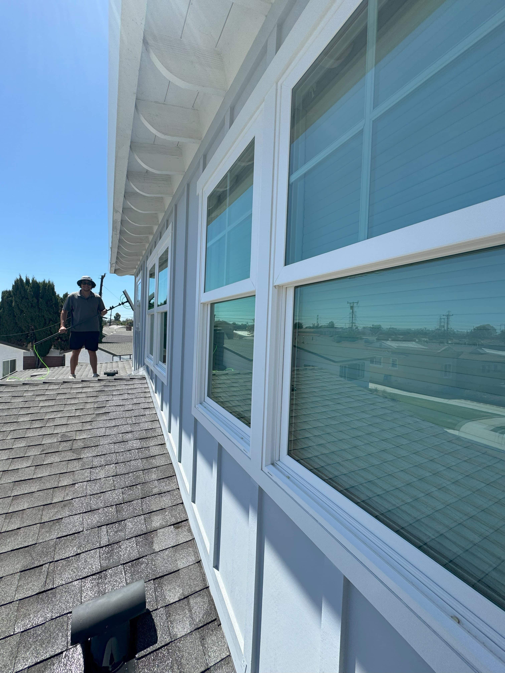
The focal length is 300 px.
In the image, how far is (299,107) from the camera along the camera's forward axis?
1.07 metres

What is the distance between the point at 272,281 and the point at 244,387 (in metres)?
0.62

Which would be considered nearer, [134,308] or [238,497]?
[238,497]

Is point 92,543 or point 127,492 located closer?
point 92,543

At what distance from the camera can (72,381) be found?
3.84 metres

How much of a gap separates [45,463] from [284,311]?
2538mm

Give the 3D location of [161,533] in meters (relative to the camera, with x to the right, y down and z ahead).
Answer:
(-0.62, 1.35, 2.03)

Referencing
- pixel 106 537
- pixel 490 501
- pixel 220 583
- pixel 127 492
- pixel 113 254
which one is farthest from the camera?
pixel 113 254

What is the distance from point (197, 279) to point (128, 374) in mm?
4503

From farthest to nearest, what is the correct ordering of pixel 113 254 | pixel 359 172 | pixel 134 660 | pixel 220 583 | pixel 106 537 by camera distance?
pixel 113 254 > pixel 106 537 > pixel 220 583 > pixel 134 660 > pixel 359 172

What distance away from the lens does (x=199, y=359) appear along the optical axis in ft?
6.86

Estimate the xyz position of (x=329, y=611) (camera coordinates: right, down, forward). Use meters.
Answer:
(0.21, 0.77, 0.83)

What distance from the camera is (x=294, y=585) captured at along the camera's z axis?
1024 mm

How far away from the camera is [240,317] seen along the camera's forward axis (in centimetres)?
158

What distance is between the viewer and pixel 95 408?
329 centimetres

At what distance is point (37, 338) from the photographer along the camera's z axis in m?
20.4

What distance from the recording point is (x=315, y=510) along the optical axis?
0.87 metres

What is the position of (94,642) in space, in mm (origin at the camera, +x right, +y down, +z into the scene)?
(-725, 1408, 1371)

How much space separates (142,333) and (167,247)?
3330 millimetres

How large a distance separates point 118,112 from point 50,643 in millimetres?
2914

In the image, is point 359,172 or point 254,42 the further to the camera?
point 254,42

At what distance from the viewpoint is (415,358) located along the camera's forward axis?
2.16 ft

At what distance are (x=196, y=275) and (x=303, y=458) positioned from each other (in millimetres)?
1534
